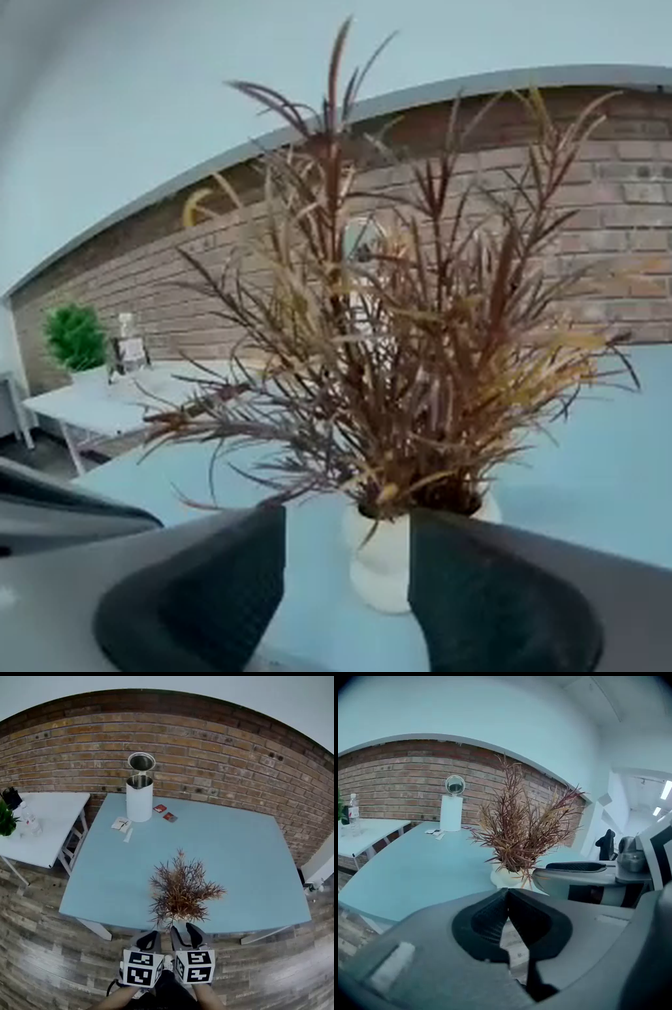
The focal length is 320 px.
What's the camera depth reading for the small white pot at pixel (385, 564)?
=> 0.151 m
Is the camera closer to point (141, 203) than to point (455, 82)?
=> No
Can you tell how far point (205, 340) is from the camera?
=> 1.201 m
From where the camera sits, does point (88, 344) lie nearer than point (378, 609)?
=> No
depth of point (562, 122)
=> 0.628 m
